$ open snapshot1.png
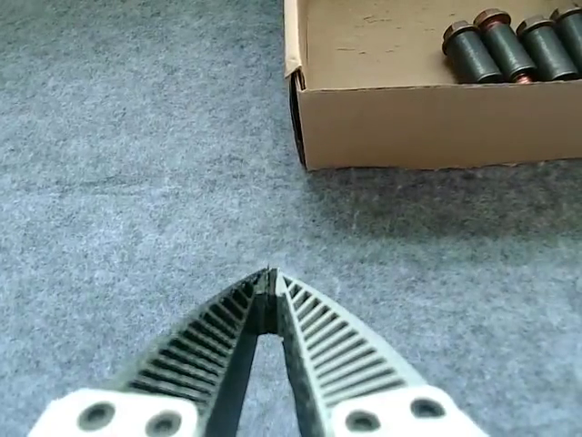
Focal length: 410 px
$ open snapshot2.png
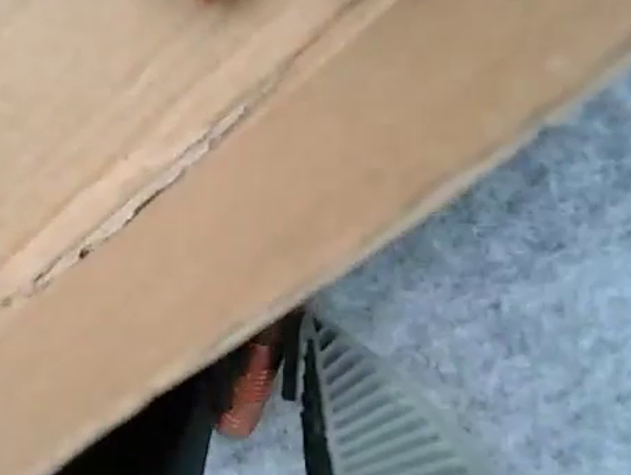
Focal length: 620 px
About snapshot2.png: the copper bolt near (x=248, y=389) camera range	5 in
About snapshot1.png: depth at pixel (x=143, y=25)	11 in
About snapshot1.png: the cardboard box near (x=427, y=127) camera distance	7 in
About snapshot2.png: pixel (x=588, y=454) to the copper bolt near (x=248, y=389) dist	3 in
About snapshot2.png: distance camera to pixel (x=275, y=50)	4 in
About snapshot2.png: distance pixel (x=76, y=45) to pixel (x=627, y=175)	3 in
